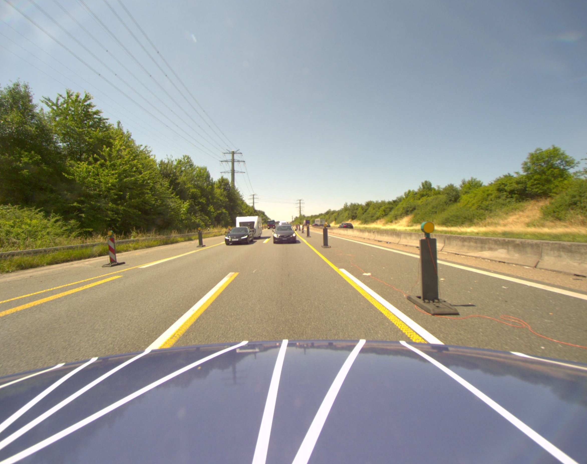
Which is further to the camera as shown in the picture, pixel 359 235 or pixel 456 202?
pixel 456 202

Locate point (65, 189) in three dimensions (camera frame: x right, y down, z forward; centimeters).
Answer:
(-1834, -338, 1761)

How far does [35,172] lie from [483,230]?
145 feet

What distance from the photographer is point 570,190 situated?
26.6 metres

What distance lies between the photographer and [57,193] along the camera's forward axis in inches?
660

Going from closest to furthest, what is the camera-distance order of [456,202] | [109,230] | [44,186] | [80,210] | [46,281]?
[46,281] → [44,186] → [80,210] → [109,230] → [456,202]

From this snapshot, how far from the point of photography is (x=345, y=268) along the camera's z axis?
8.27 meters

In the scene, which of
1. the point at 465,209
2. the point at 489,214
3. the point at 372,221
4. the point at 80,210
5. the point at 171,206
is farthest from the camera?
the point at 372,221

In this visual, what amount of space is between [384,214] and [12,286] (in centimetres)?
7553

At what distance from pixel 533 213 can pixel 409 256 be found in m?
30.2

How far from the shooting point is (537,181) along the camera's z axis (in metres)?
30.4

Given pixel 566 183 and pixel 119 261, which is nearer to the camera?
pixel 119 261

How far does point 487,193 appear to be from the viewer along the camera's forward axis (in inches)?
1436

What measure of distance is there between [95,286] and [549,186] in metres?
45.0

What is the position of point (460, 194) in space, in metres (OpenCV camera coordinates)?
(32.23, -7.23, 45.22)

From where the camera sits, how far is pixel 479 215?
34562 mm

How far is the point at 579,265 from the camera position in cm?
608

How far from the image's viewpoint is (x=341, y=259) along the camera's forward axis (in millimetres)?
10206

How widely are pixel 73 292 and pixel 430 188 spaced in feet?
255

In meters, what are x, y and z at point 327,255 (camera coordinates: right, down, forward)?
(1.67, 1.17, 11.58)

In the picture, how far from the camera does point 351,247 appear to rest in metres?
14.9

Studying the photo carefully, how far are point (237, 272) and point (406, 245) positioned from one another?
10724mm

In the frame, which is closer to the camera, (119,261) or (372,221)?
(119,261)
